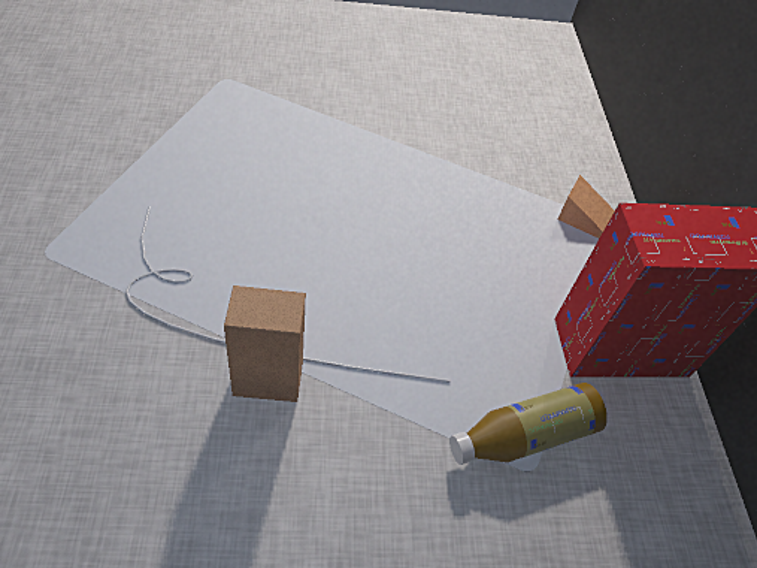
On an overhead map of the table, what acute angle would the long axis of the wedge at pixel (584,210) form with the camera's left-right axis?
29°.
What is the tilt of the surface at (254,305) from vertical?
90°.
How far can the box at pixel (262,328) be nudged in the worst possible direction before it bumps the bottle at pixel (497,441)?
16.3 centimetres.
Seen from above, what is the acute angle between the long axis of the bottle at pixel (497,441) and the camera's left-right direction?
21°.
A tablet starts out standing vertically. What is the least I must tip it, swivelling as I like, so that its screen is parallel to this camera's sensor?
52°.
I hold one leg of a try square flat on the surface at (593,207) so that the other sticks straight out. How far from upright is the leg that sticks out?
27°.
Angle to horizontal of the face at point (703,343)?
90°.
